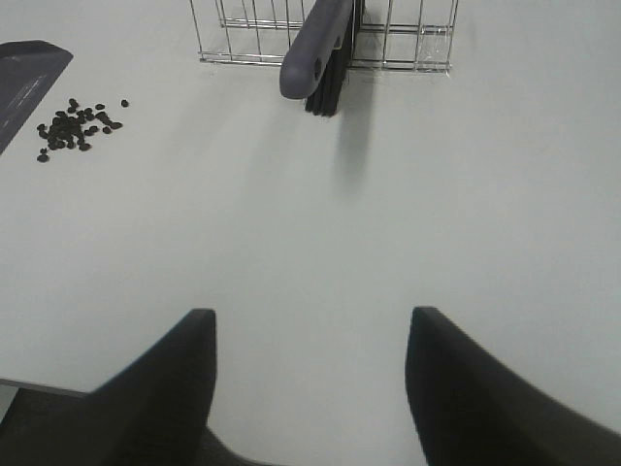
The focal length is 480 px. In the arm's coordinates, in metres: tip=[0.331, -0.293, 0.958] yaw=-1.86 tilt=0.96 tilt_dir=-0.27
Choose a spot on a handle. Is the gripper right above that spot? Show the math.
Handle: pixel (322, 31)
Where the gripper would land: below the picture
Offset right in the picture ≈ 0.013 m
Offset up in the picture ≈ 0.297 m
Picture right, in the arm's axes = (cos(yaw), sin(yaw)) = (cos(-1.86), sin(-1.86)) = (-0.285, -0.958)
Picture up, in the arm's axes = (-sin(yaw), cos(yaw)) = (0.958, -0.285)
Move = offset right * picture right + offset up * picture up = 0.013 * (-0.285, -0.958) + 0.297 * (0.958, -0.285) = (0.281, -0.097) m
Goal = tip + move = (0.331, -0.293) + (0.281, -0.097) = (0.612, -0.390) m
Length of the move = sqrt(0.281^2 + (-0.097)^2) = 0.297 m
Lined up (within 0.02 m)? 0.297 >= 0.02, so no
